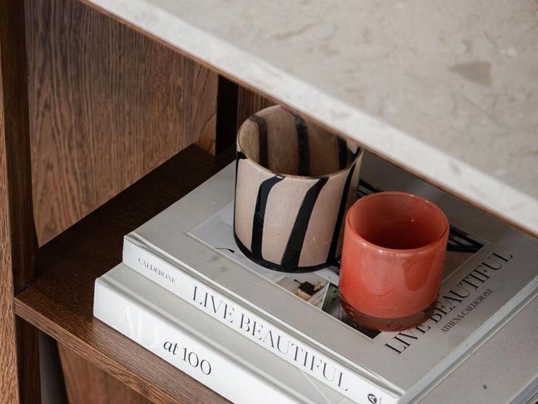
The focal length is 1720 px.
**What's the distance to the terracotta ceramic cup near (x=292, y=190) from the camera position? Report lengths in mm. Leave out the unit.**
1355

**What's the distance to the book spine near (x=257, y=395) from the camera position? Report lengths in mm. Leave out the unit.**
1369

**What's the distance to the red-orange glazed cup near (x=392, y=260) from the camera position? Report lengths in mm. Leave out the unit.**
1305

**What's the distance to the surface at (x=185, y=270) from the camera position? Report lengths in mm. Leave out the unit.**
1409

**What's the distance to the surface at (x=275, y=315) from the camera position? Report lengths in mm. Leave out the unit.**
1371

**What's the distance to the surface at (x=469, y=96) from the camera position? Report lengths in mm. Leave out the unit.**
1155

